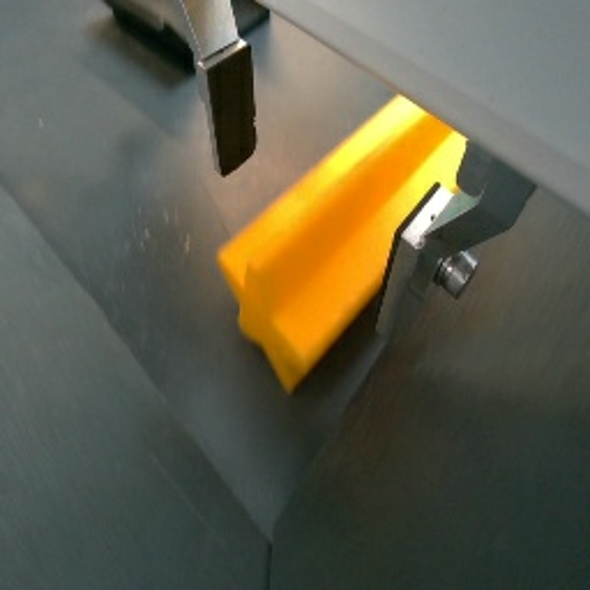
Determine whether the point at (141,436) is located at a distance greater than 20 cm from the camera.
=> Nope
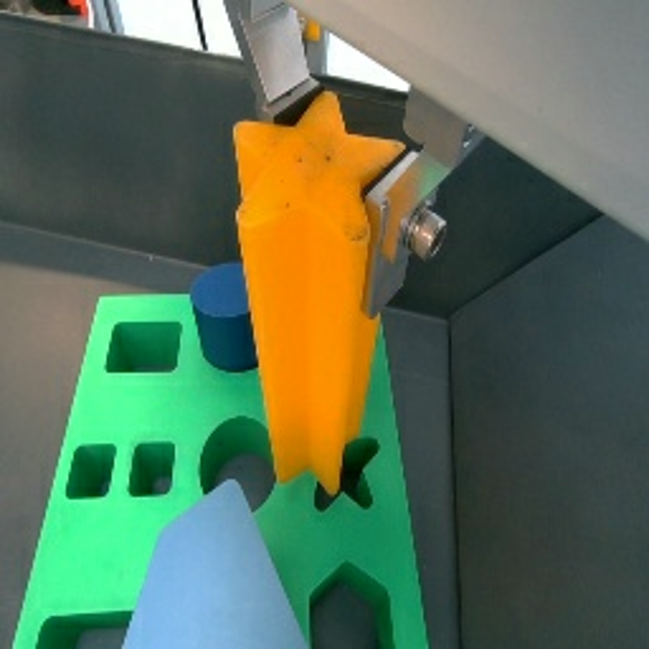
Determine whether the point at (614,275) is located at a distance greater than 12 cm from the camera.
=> Yep
